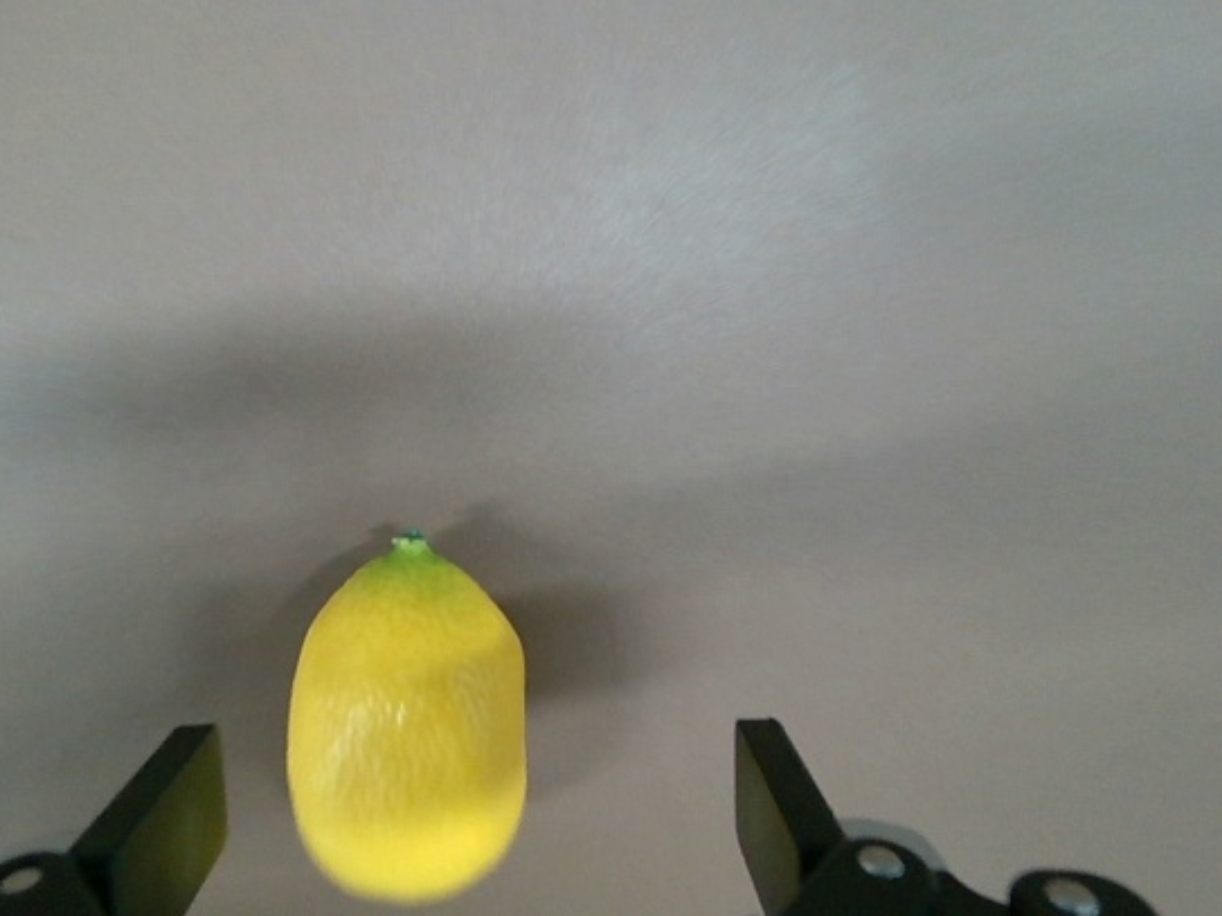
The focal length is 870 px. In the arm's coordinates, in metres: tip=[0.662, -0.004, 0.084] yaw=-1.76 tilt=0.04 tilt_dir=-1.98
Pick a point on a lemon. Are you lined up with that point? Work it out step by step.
Lemon: at (406, 710)
Going straight down, the gripper lands at: (485, 638)
Gap right in the picture ≈ -0.017 m
Gap up in the picture ≈ -0.011 m
Picture right, in the arm's axes = (cos(yaw), sin(yaw)) = (cos(-1.76), sin(-1.76)) = (-0.188, -0.982)
Picture up, in the arm's axes = (-sin(yaw), cos(yaw)) = (0.982, -0.188)
Move = gap right × picture right + gap up × picture up = -0.017 × (-0.188, -0.982) + (-0.011) × (0.982, -0.188) = (-0.008, 0.019) m
New position = tip + move = (0.662, -0.004) + (-0.008, 0.019) = (0.654, 0.015) m
Length of the move = √((-0.008)² + 0.019²) = 0.021 m
Lined up (within 0.02 m)? 0.021 ≥ 0.02, so no
